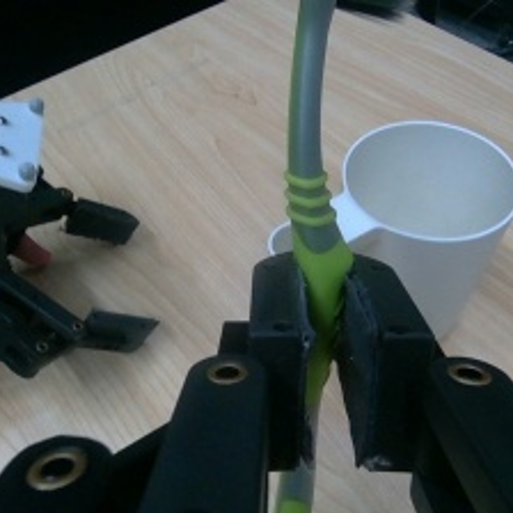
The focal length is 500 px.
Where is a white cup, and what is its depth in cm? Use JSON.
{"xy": [427, 204], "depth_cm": 26.4}
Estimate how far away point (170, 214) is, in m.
0.345
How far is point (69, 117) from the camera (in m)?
0.415
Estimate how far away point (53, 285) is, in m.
0.314
